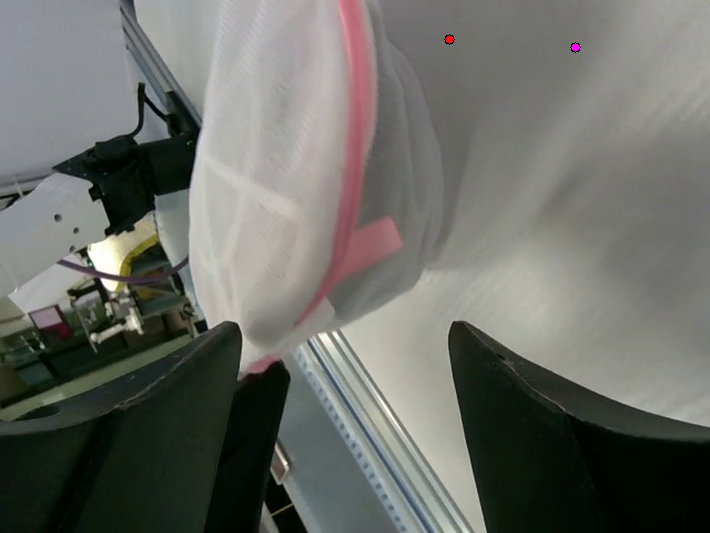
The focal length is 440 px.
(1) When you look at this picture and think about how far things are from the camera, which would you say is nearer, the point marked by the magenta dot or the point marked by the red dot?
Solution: The point marked by the magenta dot
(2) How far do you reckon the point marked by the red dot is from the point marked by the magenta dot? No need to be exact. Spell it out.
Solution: Fifty-seven millimetres
